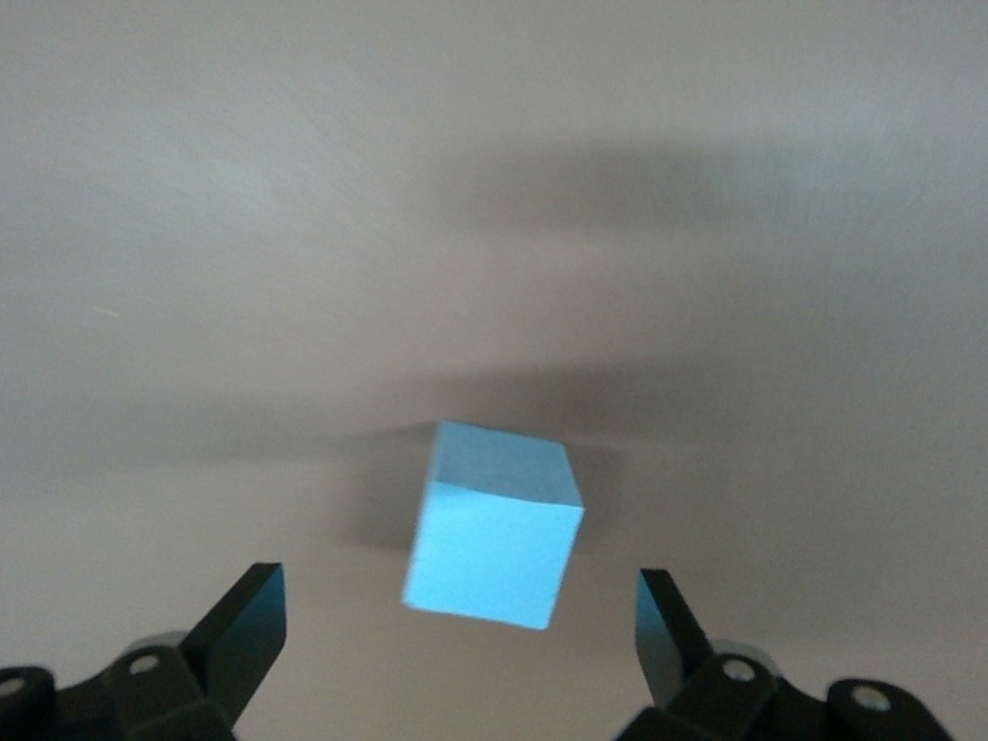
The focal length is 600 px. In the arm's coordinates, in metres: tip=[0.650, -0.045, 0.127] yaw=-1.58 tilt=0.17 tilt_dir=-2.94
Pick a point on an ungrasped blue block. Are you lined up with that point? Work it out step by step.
Ungrasped blue block: pixel (502, 508)
Going straight down, the gripper lands at: (465, 498)
Offset right in the image ≈ 0.014 m
Offset up in the image ≈ -0.005 m
Image right, in the arm's axes = (cos(yaw), sin(yaw)) = (cos(-1.58), sin(-1.58)) = (-0.009, -1.000)
Image up, in the arm's axes = (-sin(yaw), cos(yaw)) = (1.000, -0.009)
Move = offset right × image right + offset up × image up = 0.014 × (-0.009, -1.000) + (-0.005) × (1.000, -0.009) = (-0.005, -0.014) m
Target = tip + move = (0.650, -0.045) + (-0.005, -0.014) = (0.645, -0.059) m
Length of the move = √((-0.005)² + (-0.014)²) = 0.015 m
Lined up (within 0.02 m)? 0.015 < 0.02, so yes
